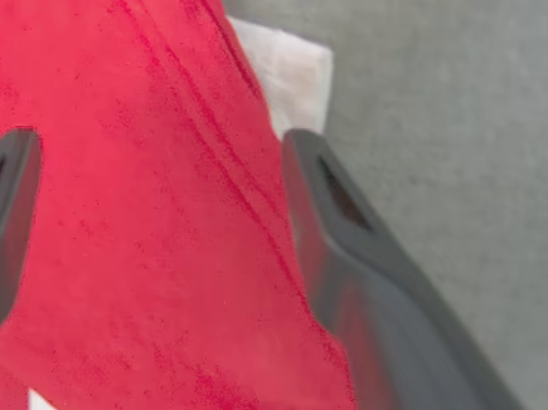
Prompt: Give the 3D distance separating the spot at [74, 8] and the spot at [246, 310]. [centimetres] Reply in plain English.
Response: Roughly 10.6 centimetres in a straight line.

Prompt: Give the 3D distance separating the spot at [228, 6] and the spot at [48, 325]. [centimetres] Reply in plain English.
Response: Roughly 11.5 centimetres in a straight line.

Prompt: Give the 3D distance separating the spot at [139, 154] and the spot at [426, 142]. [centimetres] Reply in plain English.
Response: Roughly 8.3 centimetres in a straight line.

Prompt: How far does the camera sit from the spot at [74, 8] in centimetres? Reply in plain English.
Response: About 17.4 centimetres.

